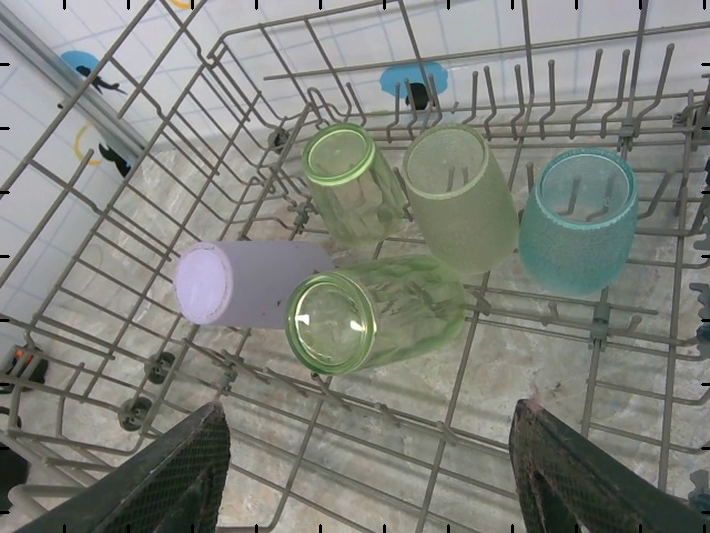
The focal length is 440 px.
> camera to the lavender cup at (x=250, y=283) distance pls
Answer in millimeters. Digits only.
313
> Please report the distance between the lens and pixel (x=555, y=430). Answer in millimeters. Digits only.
76
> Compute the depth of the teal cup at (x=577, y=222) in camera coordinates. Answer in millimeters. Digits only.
247
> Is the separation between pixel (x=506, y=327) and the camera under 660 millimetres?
Yep.
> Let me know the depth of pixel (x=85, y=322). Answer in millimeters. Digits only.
602
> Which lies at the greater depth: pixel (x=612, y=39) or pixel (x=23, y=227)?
pixel (x=23, y=227)
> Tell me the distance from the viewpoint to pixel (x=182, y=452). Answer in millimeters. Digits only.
72
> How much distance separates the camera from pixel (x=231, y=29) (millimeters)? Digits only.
555
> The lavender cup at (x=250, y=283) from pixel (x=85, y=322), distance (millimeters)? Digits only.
425
